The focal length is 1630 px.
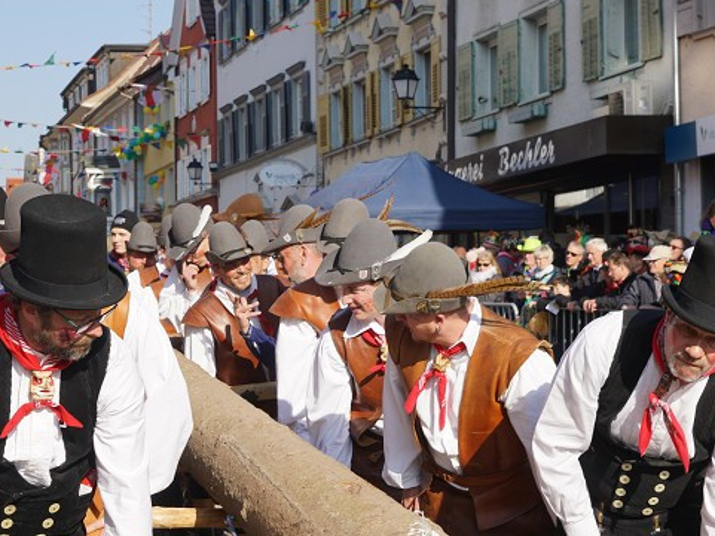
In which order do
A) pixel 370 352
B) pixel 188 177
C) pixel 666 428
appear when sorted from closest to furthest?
pixel 666 428, pixel 370 352, pixel 188 177

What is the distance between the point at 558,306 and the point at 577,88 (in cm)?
844

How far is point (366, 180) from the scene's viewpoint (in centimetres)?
2086

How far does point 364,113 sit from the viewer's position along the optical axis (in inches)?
1388

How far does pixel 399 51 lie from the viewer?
107ft

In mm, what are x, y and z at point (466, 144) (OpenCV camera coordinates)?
(1887, -2145, 28707)

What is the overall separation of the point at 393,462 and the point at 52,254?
2146 millimetres

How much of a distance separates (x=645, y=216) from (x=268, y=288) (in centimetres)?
1270

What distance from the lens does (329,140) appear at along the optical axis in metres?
38.1

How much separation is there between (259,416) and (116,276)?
105 inches

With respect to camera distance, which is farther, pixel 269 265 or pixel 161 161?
pixel 161 161

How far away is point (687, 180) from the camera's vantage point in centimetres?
2086

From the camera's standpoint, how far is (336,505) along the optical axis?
16.0ft

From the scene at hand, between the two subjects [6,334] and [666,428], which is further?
[666,428]

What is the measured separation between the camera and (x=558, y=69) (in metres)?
24.5

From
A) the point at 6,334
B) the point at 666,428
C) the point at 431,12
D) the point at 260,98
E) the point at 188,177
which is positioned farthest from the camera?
the point at 188,177

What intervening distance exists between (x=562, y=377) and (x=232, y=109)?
43179mm

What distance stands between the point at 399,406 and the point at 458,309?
51 cm

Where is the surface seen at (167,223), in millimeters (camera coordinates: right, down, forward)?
(-1447, -339, 12390)

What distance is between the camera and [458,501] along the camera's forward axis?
5.68 m

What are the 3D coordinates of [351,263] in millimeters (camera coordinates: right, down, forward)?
(-27, -19, 7274)

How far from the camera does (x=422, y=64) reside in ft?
102

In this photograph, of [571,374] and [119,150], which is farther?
[119,150]
